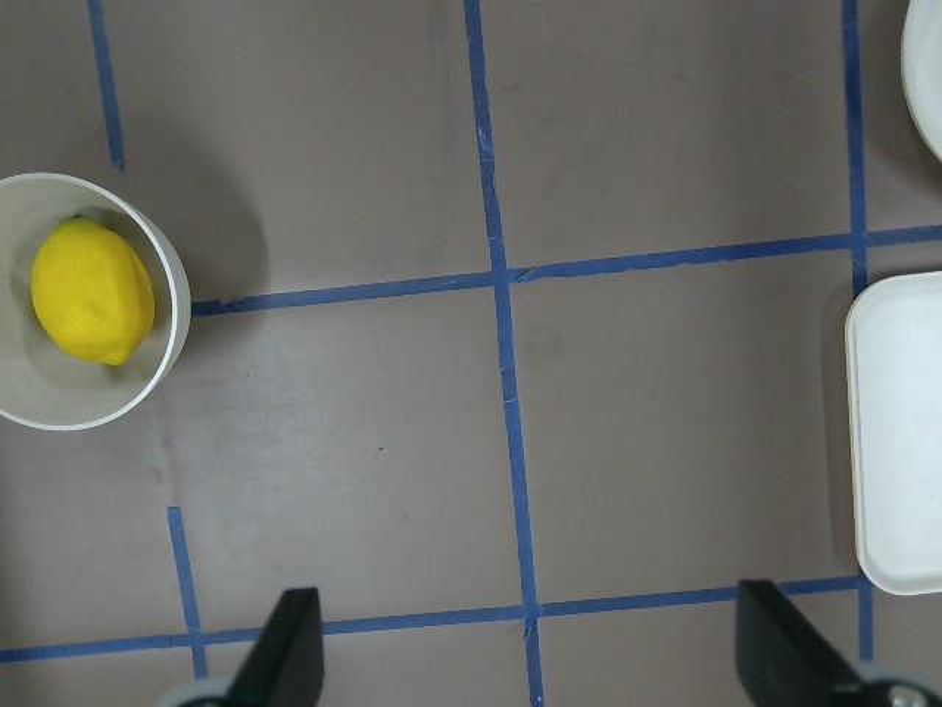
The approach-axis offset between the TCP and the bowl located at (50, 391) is 28.0 cm.
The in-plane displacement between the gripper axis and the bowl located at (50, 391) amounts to 28.5 cm to the left and 0.3 cm up.
